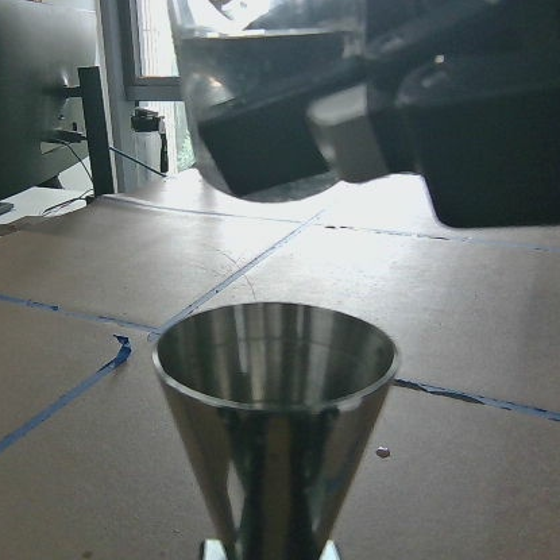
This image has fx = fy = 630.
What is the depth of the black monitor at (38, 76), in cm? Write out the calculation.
Real size ~ 31.3 cm
Edges: (38, 2), (40, 183)
Size in the image = sqrt((40 - 38)**2 + (183 - 2)**2) = 181 px
Depth = focal length * real size / size in the image = 630 * 31.3 / 181 = 108.9 cm
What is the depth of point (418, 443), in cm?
43.2
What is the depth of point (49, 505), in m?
0.387
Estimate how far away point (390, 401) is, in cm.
48.2
